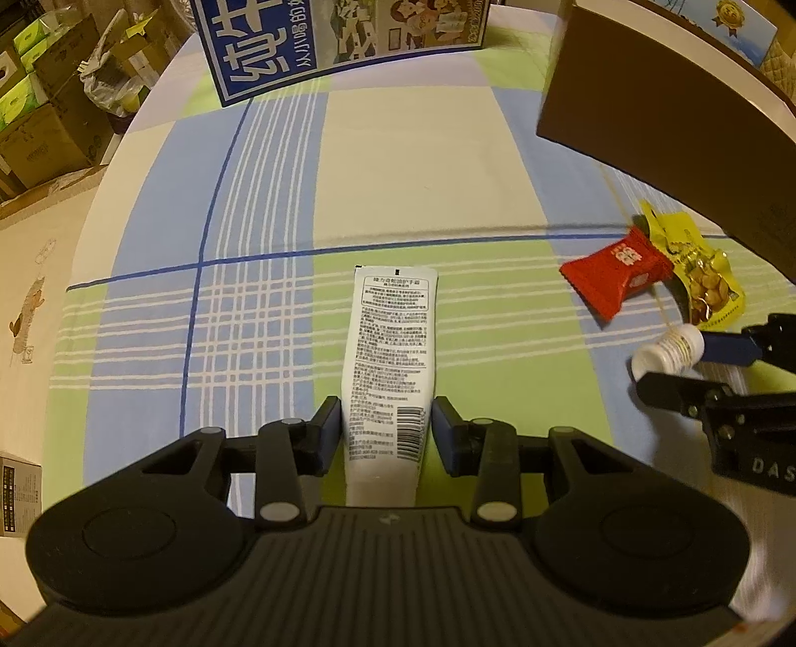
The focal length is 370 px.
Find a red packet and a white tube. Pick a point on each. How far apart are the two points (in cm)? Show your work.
Red packet: at (623, 268), depth ≈ 17.9 cm
White tube: at (388, 367), depth ≈ 16.7 cm
Difference in the image plane ≈ 14.3 cm
Depth difference = 17.9 − 16.7 = 1.2 cm
Total distance = √(difference in the image plane² + depth difference²) = √(14.3² + 1.2²) = 14.4 cm
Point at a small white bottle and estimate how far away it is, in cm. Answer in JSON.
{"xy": [678, 349], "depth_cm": 15.3}
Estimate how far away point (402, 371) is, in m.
0.166
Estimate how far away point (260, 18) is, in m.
0.211
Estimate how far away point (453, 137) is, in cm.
25.1
